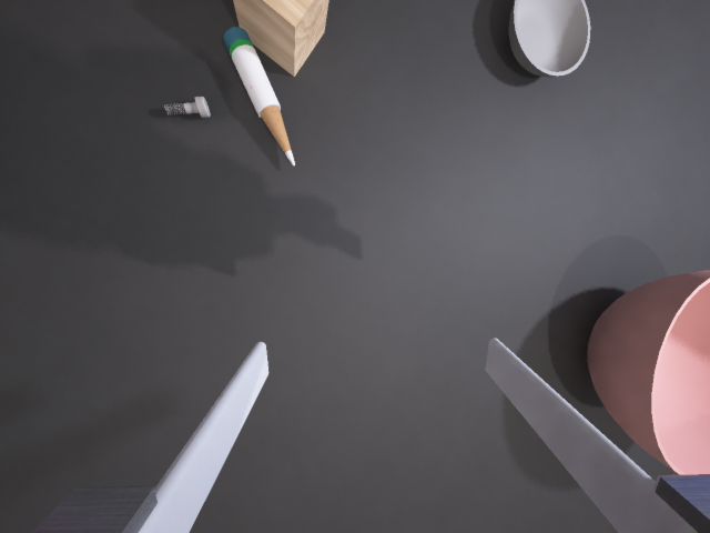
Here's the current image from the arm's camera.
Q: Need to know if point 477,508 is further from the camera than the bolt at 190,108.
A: Yep.
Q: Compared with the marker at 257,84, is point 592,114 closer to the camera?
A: Nope.
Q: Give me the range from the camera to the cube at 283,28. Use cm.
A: Roughly 14.5 cm.
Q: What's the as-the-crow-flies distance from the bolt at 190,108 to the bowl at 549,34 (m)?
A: Roughly 0.310 m.
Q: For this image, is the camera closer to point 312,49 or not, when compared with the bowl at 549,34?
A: Yep.
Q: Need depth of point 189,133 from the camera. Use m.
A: Roughly 0.166 m.
